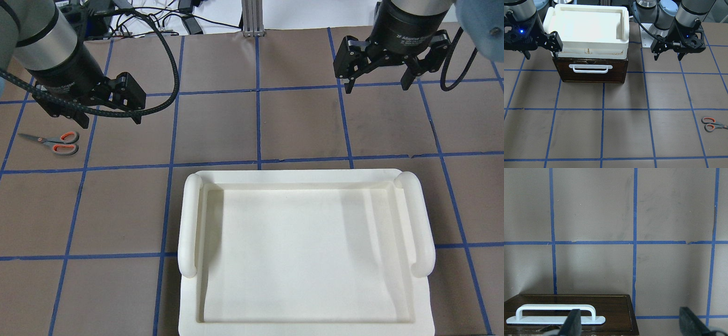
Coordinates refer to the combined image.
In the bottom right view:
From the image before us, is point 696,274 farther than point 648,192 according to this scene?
Yes

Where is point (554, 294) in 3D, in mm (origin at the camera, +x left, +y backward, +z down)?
(196, -500, 136)

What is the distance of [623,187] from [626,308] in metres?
0.34

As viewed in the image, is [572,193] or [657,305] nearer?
[572,193]

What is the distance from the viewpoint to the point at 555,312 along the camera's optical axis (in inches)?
15.61

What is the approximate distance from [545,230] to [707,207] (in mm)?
489

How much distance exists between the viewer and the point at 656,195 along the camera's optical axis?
0.48 metres

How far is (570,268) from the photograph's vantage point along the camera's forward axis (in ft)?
1.64

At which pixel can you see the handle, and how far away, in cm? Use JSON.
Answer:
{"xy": [557, 307], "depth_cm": 35.0}

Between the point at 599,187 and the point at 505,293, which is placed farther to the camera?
the point at 505,293

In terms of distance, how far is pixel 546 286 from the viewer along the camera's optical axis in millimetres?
505

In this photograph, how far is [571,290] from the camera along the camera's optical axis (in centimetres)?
50.8

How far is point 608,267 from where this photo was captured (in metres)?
0.50

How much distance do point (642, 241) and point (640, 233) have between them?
0.080 ft

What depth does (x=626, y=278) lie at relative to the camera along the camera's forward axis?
50.6cm

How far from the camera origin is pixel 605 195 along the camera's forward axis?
475 mm

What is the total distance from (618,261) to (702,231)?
270 millimetres

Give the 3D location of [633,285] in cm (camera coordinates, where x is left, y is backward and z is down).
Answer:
(-4.8, -50.8, 10.7)
